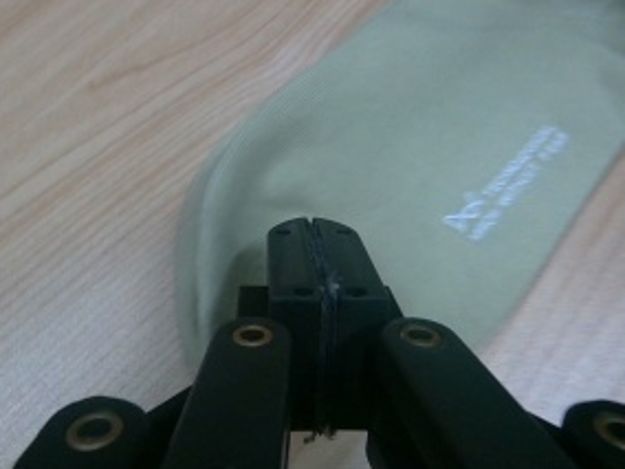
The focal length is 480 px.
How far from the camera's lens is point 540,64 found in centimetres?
15.3

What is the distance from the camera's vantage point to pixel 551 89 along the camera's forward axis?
5.92 inches

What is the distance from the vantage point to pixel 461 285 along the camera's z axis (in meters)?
0.125

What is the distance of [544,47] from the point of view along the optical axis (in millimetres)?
156

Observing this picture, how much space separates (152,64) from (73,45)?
29 millimetres

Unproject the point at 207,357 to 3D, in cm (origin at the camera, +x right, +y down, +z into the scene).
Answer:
(-1.5, 1.7, 6.6)

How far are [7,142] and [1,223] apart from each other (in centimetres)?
2.7

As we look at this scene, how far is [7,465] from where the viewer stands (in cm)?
10.2

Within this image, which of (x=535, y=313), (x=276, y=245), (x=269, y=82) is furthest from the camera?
(x=269, y=82)

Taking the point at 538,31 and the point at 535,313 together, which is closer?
the point at 535,313

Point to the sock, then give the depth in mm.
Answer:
(412,122), 136 mm

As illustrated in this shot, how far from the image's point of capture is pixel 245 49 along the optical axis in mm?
153

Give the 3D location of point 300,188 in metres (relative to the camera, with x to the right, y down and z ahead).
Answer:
(-0.003, -0.011, 0.117)

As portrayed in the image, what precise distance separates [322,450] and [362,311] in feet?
0.161

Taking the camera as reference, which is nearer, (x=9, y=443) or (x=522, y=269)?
(x=9, y=443)

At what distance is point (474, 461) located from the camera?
5.2cm

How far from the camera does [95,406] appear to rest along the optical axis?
0.059 m

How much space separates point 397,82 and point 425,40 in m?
0.025
